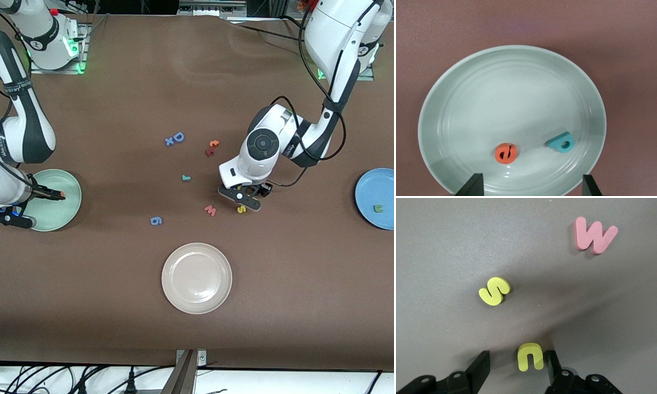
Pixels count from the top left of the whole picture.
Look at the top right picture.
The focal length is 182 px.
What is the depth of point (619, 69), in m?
0.216
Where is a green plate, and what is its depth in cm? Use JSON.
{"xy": [455, 94], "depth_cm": 18.3}
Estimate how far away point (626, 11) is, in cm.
19.3
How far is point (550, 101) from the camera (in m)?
0.209
